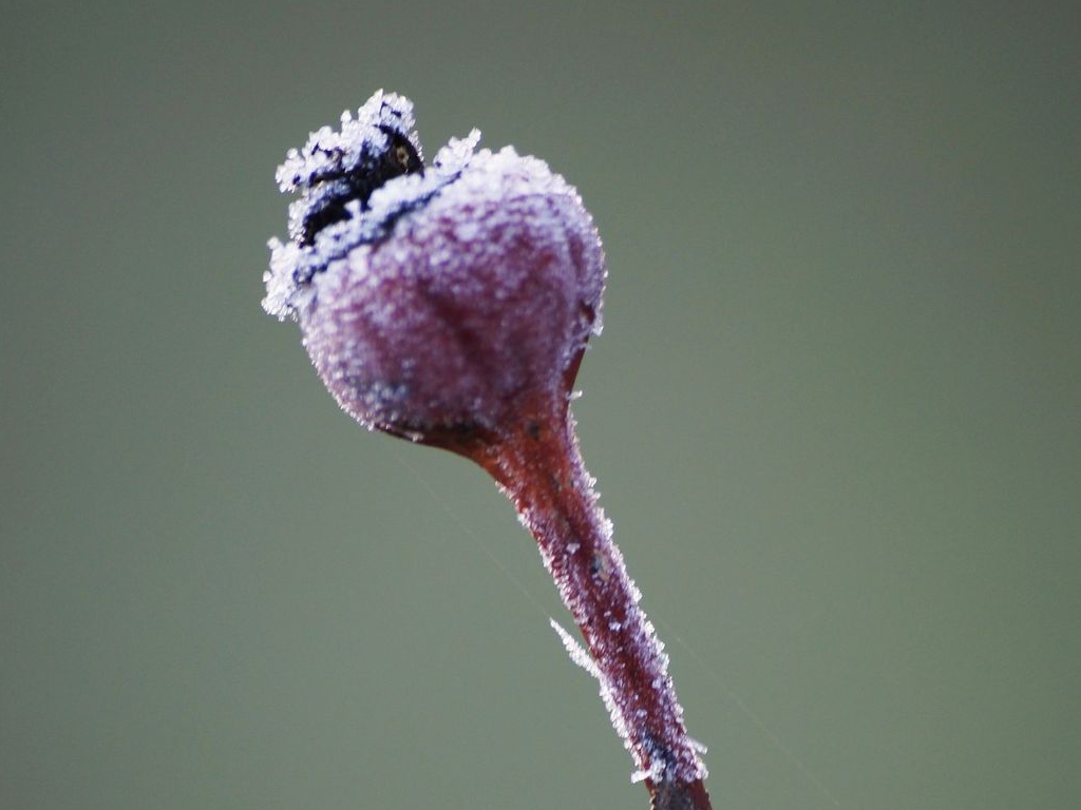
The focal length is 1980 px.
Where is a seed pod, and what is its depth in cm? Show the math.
Pixel: (434, 278)
Edges: (291, 154), (565, 400)
Apparent span = √((565 − 291)² + (400 − 154)²) = 368 px
Actual span ≈ 1.2 cm
Depth = focal length × actual span ÷ apparent span = 1980 × 1.2 ÷ 368 = 6.5 cm
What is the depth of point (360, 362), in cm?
6.4
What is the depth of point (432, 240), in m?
0.063
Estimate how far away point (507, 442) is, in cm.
6.7
